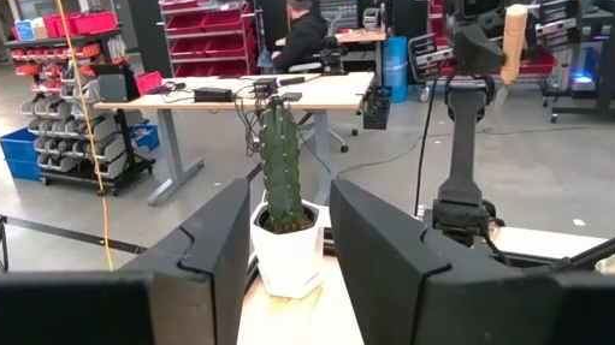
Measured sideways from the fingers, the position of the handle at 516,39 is 24.3cm to the right.
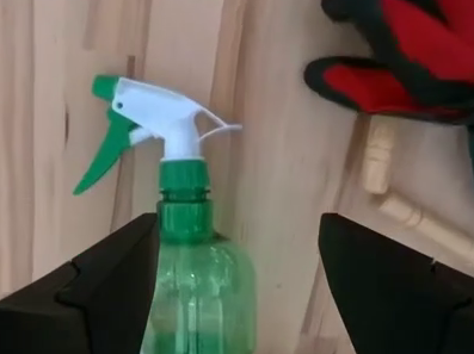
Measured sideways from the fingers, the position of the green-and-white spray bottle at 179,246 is 2.6cm to the left.
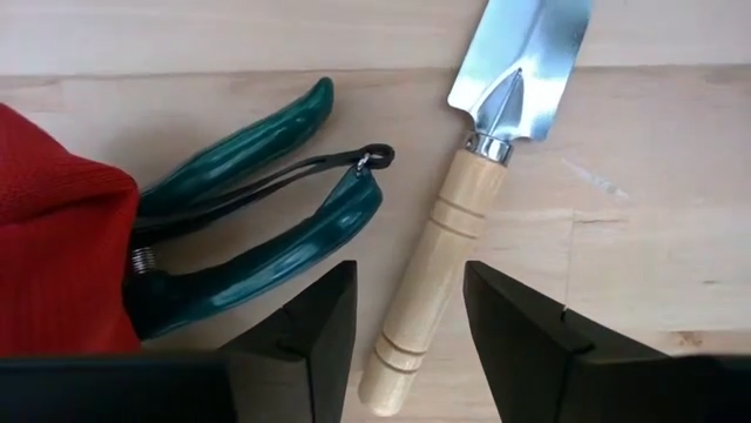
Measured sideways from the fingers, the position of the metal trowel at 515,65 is 3.2cm to the right.
